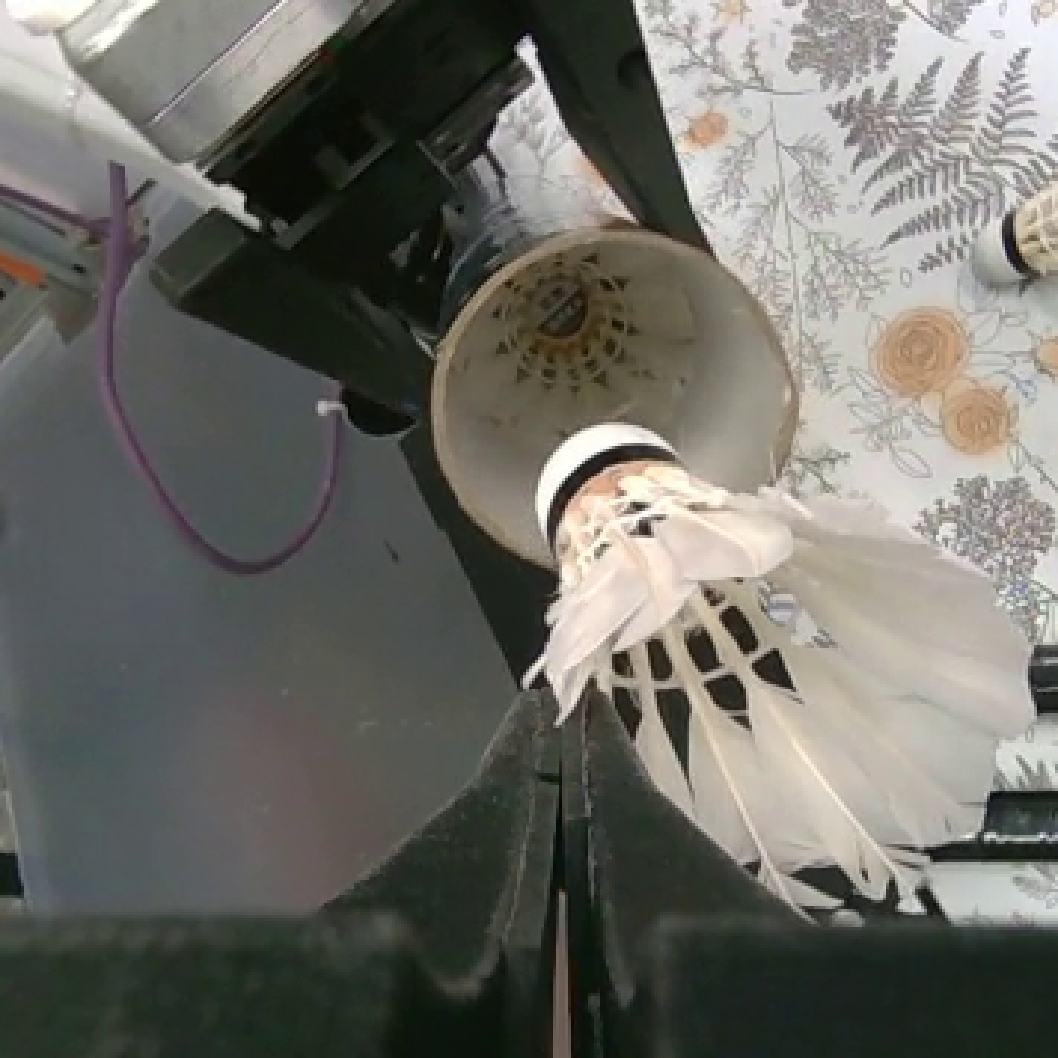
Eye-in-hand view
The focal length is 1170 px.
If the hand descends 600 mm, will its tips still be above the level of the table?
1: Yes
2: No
2
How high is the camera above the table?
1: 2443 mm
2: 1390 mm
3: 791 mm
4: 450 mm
4
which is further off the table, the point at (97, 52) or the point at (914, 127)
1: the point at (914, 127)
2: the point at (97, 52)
2
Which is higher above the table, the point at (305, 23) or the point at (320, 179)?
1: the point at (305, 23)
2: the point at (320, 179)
1
